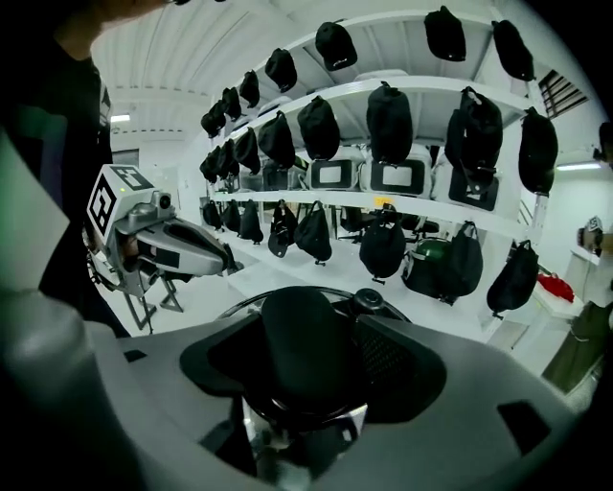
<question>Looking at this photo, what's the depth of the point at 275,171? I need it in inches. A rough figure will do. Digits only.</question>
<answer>34</answer>
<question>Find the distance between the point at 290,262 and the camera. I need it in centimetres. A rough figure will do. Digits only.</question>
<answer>85</answer>
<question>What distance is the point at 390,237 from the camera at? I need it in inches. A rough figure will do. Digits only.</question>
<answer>16</answer>
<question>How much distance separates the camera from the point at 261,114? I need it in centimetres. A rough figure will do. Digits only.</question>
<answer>79</answer>
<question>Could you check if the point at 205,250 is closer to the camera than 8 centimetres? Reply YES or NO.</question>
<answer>NO</answer>
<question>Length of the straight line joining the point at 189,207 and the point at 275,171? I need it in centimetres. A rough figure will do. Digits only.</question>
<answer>360</answer>
